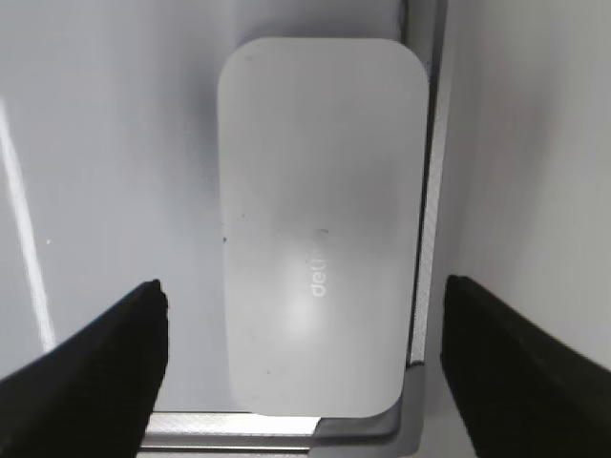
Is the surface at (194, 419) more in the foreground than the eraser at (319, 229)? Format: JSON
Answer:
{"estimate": false}
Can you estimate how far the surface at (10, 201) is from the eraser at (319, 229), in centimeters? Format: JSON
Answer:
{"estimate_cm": 12.8}
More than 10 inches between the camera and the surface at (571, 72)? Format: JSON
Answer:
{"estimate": false}
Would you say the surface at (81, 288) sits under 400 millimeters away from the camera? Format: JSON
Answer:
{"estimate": true}
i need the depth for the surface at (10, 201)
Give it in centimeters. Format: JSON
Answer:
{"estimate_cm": 19.0}
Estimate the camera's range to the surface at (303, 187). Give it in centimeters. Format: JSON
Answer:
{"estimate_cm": 15.3}
